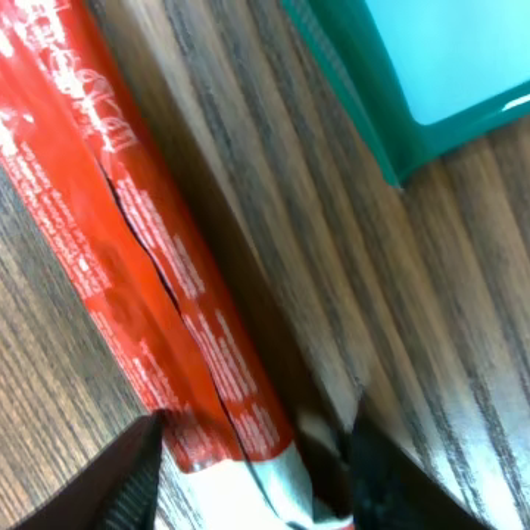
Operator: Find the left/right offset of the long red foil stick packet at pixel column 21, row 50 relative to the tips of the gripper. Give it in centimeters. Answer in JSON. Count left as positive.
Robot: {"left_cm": 3.8}
